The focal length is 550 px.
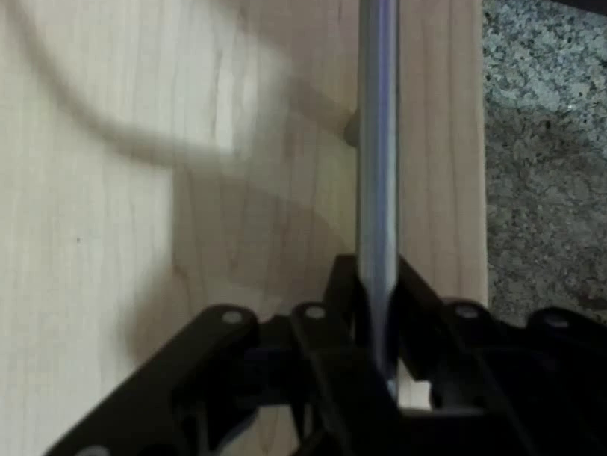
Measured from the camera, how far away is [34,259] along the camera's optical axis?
0.19m

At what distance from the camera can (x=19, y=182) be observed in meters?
0.19

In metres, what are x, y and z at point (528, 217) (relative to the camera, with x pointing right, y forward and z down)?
(0.264, 0.662, -0.012)

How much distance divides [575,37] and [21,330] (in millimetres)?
757

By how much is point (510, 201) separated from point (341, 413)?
61.6 centimetres

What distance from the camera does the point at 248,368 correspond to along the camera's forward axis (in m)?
0.11

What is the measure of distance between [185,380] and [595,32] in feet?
2.66

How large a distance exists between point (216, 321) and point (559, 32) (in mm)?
743

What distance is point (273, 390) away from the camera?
0.12 metres

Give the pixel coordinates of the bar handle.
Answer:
(379,129)

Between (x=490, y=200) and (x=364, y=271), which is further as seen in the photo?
(x=490, y=200)

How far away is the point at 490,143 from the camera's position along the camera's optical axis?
2.137ft

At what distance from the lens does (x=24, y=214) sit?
0.634 feet

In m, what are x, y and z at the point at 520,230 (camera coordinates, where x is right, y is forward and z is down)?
(0.251, 0.653, 0.003)

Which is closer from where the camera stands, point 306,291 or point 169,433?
point 169,433

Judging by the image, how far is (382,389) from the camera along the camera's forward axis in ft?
0.31

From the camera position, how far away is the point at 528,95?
2.251 feet

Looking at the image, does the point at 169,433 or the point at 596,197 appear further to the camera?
the point at 596,197
